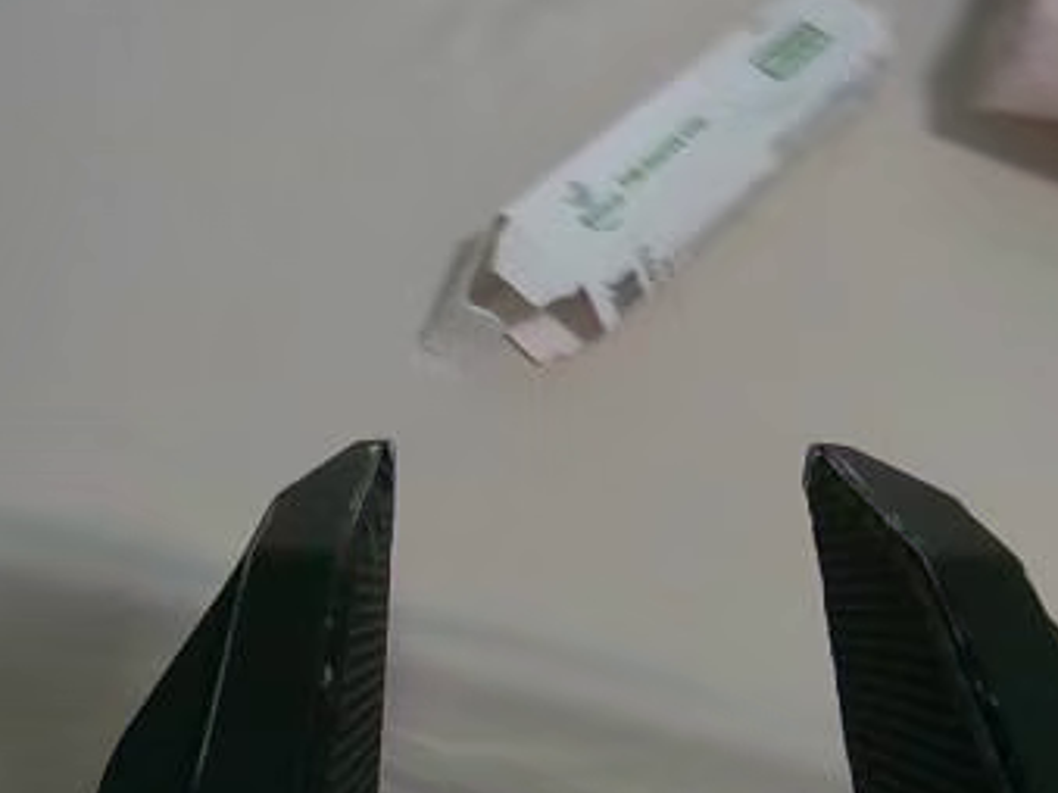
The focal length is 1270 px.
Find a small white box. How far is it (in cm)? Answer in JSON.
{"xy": [666, 170], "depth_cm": 35.5}
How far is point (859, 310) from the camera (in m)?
0.371
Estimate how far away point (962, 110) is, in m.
0.405
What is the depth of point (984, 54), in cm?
41.3
